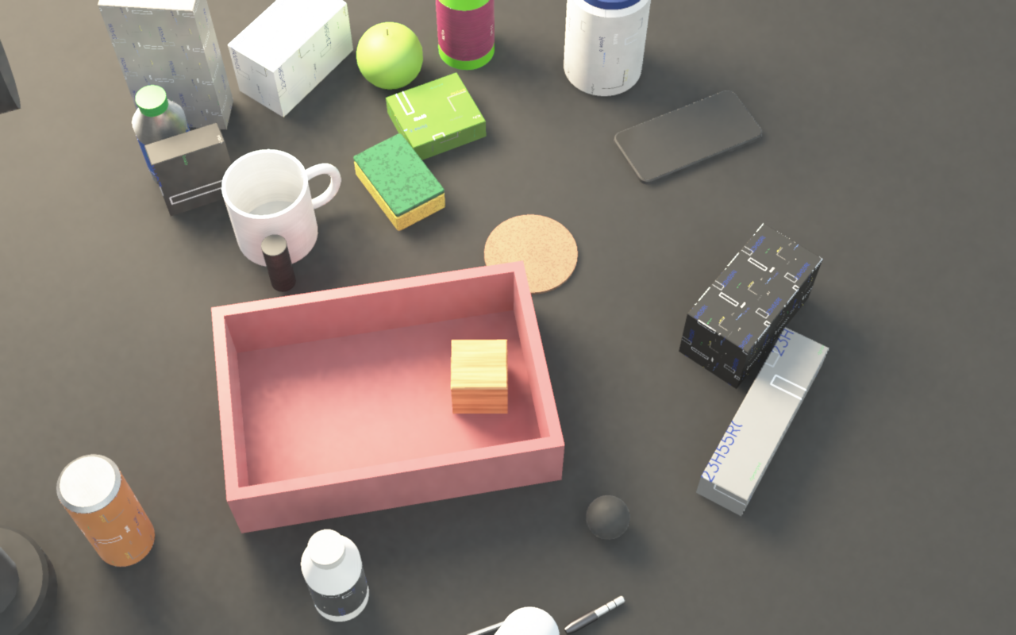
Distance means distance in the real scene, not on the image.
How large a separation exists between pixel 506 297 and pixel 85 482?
0.439m

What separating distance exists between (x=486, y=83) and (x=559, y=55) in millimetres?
93

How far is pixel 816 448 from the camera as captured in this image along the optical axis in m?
1.274

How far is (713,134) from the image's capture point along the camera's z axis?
4.780 feet

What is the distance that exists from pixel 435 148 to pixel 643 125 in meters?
0.229

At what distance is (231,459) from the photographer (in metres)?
1.185

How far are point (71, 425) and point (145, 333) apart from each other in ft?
0.381

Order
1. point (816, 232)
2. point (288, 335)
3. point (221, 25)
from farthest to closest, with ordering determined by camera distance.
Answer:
point (221, 25) > point (816, 232) > point (288, 335)

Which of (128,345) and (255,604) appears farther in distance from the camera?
(128,345)

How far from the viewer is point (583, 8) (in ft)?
4.547

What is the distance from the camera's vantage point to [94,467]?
3.663 feet

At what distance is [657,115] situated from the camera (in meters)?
1.481

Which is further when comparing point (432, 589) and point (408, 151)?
point (408, 151)

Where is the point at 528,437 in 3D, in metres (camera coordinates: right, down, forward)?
(0.019, 0.115, 1.276)

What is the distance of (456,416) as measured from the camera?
50.68 inches

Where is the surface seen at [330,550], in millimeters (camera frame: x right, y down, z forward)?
(-146, 191, 1097)

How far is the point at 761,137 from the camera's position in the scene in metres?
1.465
